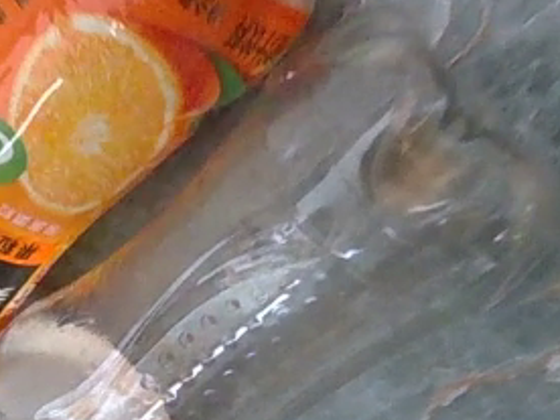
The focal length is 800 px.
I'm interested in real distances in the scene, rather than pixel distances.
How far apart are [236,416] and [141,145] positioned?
0.059m

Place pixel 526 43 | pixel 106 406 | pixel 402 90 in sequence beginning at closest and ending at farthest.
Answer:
pixel 402 90 → pixel 106 406 → pixel 526 43

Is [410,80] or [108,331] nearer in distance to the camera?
[410,80]

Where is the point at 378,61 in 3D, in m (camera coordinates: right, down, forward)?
(0.016, -0.025, 0.137)

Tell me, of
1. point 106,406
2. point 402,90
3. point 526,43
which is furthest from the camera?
point 526,43

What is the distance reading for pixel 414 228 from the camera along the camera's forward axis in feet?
0.469

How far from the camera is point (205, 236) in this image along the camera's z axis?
0.515ft

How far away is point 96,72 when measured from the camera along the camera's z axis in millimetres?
149

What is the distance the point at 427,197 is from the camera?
143 mm

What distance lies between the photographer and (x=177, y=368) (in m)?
0.157

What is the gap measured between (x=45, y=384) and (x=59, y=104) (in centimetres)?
5.9

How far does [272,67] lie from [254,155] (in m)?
0.022

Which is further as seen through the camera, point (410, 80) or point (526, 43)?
point (526, 43)

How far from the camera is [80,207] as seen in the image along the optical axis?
17.2cm

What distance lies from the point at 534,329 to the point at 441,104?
0.072 m

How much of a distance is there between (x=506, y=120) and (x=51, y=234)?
10.5cm

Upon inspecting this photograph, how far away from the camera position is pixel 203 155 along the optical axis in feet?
0.651

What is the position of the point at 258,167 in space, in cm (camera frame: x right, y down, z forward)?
(-0.4, -0.8, 14.9)

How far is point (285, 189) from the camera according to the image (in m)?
0.146

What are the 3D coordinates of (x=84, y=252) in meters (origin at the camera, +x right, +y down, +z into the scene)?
(-0.054, 0.012, 0.215)

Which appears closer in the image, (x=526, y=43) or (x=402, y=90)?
(x=402, y=90)

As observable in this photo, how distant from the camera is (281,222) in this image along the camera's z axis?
0.146 m
